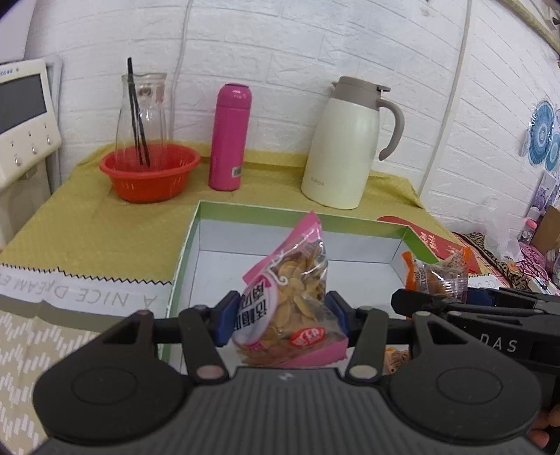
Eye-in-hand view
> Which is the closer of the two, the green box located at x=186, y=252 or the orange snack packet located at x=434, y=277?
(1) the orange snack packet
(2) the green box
1
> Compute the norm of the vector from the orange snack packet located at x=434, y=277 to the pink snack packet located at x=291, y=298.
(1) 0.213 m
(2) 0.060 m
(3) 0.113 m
3
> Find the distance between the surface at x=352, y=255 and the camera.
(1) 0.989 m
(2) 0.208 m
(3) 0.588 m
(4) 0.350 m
4
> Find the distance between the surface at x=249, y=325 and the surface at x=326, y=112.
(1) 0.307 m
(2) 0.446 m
2
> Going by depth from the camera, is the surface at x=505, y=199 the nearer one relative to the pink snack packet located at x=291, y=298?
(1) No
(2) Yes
1
